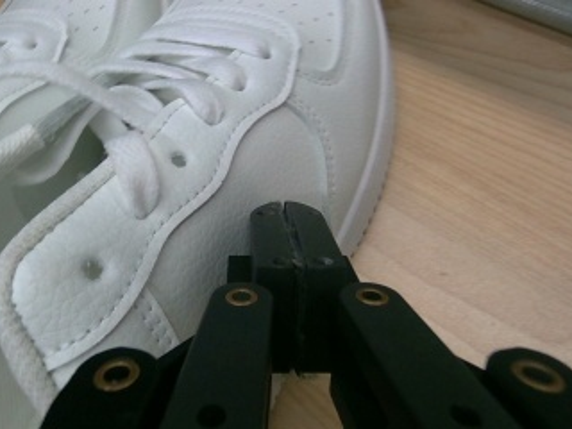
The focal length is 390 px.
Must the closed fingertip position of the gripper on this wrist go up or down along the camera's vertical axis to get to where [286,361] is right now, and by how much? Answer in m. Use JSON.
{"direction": "down", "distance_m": 0.025}

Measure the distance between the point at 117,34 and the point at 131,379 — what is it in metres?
0.16

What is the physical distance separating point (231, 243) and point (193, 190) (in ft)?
0.06

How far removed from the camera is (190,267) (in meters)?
0.09

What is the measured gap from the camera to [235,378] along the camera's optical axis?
53 mm

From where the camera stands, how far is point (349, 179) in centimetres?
14.0

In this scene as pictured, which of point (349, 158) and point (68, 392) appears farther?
point (349, 158)

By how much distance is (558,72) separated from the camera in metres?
0.17

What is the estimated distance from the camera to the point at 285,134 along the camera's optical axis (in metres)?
0.12

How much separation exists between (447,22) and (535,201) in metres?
0.09

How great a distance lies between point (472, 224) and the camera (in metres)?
0.15

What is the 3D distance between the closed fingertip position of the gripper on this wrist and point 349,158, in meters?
0.04

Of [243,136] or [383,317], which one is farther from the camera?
[243,136]

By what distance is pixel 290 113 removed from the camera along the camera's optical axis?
0.12 meters

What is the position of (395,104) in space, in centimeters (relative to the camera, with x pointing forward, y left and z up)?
(17.9, -4.9, 4.9)

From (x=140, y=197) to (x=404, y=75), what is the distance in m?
0.14

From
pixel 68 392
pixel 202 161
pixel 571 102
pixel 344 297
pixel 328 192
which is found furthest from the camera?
pixel 571 102

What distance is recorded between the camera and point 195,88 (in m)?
0.10

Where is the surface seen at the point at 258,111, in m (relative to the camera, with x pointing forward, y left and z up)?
(0.109, 0.008, 0.029)

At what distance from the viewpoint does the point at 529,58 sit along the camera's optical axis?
175 millimetres

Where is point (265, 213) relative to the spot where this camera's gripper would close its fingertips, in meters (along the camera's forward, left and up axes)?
(-0.010, 0.004, 0.007)

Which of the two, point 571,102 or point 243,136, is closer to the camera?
point 243,136

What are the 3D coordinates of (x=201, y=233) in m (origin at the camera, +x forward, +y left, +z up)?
(0.093, 0.021, -0.005)

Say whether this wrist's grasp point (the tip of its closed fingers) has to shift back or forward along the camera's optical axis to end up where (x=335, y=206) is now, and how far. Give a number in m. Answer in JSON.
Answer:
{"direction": "forward", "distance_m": 0.023}

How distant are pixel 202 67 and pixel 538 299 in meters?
0.14

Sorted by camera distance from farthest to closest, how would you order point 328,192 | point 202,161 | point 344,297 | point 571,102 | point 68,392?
point 571,102 > point 328,192 > point 202,161 > point 344,297 > point 68,392
